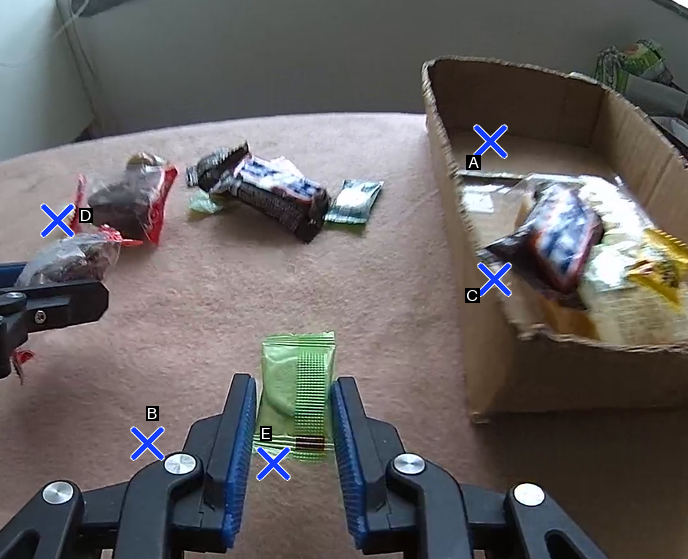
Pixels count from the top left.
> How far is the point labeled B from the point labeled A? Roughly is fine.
312mm
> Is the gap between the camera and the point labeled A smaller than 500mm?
yes
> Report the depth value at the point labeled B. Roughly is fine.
144mm
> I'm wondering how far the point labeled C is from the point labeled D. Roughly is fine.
310mm
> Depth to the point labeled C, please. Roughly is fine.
113mm
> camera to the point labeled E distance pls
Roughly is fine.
140mm
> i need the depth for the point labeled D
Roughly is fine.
257mm
